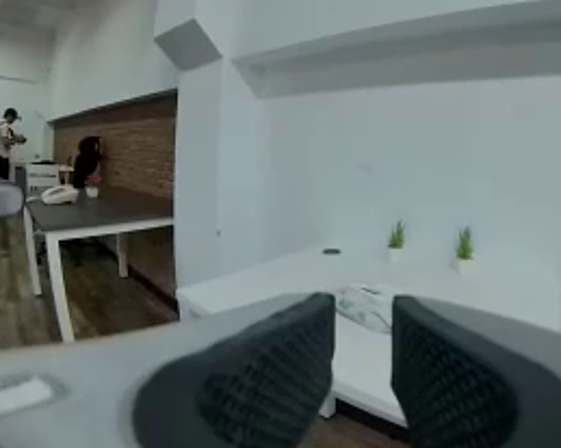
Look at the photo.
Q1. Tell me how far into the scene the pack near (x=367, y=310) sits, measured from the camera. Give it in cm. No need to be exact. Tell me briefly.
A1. I'd say 66 cm.

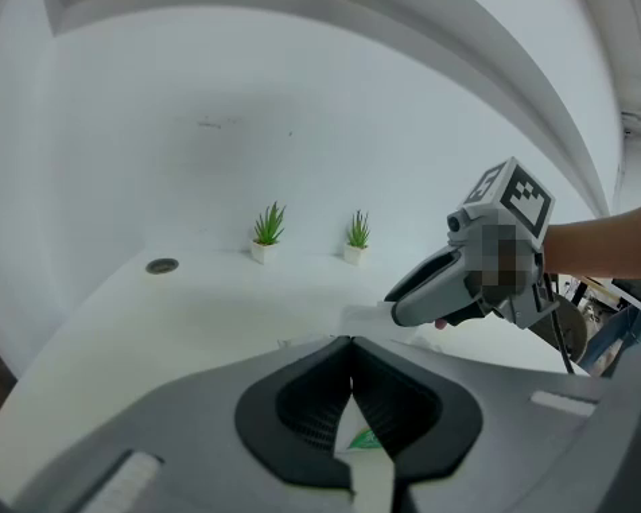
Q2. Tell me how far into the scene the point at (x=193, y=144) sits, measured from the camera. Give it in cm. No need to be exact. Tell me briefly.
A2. I'd say 37 cm.

